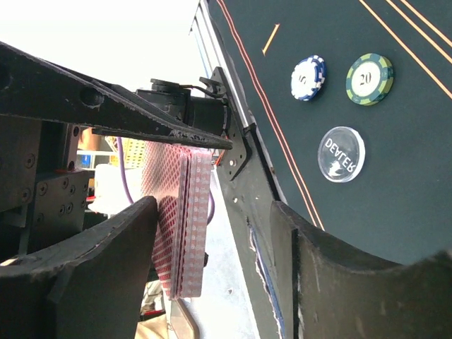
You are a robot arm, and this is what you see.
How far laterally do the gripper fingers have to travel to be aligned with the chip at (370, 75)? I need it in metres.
Close to 0.121 metres to the right.
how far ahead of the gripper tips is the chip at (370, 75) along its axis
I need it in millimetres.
Approx. 128 millimetres.
